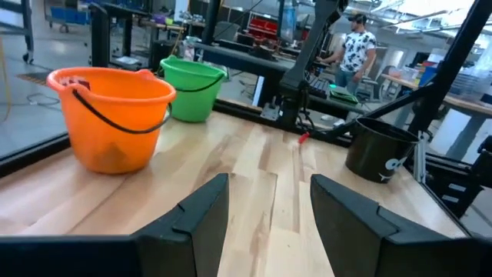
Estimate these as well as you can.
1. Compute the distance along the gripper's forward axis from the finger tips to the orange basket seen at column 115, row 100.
20.4 cm
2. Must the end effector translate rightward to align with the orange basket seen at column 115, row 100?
No
